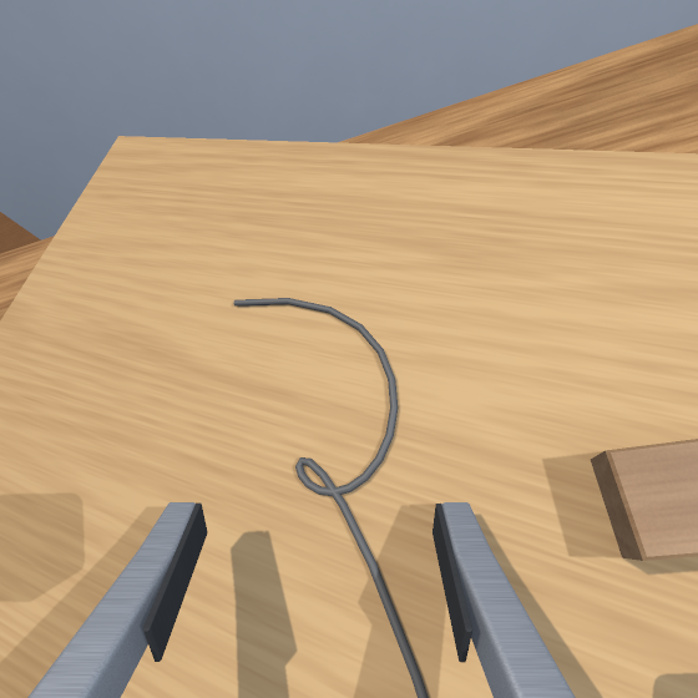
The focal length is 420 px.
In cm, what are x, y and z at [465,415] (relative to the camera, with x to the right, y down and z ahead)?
(4.3, 2.4, 15.5)

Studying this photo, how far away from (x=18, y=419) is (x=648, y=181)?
304mm

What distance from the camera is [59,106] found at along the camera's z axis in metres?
0.475

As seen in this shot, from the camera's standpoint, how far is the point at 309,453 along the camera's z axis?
0.536 ft

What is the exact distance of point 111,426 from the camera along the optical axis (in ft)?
0.625

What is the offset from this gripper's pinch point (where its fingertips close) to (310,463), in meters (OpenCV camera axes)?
(-0.005, -0.011, 0.023)

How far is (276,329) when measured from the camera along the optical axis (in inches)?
7.47

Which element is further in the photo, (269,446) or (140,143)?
(140,143)

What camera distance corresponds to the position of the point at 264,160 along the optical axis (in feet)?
0.776

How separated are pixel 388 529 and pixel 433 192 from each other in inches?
5.82

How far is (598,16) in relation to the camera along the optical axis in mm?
477

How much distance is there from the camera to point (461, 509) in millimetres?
130

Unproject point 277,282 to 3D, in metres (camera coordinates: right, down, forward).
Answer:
(-0.034, -0.032, 0.200)

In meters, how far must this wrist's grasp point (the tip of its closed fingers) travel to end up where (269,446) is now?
0.042

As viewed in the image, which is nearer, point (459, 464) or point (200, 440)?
point (459, 464)

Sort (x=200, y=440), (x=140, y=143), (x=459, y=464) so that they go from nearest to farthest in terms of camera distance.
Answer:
1. (x=459, y=464)
2. (x=200, y=440)
3. (x=140, y=143)

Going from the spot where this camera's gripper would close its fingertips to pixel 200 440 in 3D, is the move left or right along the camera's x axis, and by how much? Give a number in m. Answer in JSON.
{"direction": "left", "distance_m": 0.053}

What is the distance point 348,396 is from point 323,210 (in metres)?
0.099

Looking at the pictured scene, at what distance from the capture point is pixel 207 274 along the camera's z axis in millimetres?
213

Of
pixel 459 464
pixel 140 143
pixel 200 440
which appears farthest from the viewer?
pixel 140 143

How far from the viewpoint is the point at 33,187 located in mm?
562

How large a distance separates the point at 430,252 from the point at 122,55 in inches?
17.93

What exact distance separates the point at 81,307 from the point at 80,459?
0.084m

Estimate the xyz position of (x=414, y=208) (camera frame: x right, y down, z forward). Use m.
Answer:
(0.031, -0.066, 0.198)

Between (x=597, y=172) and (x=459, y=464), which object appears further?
(x=597, y=172)

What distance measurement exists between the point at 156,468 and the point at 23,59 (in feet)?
1.624
